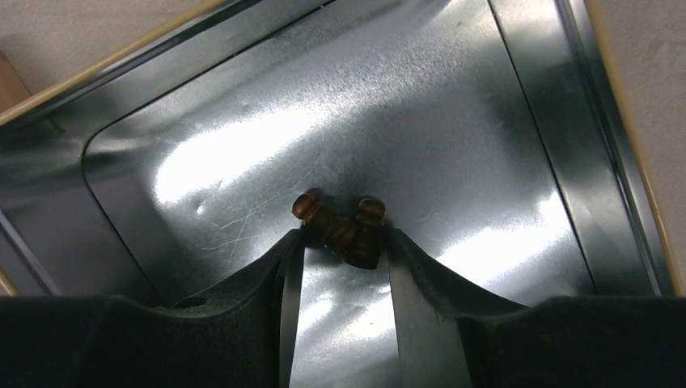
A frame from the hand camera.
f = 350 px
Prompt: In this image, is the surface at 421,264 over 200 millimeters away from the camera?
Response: no

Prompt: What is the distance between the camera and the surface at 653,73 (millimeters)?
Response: 140 millimeters

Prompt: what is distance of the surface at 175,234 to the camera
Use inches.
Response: 6.1 inches

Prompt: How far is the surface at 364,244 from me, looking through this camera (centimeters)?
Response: 14.7 centimeters

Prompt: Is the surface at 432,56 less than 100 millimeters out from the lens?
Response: no

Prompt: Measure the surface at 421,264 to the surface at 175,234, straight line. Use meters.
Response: 0.112 meters

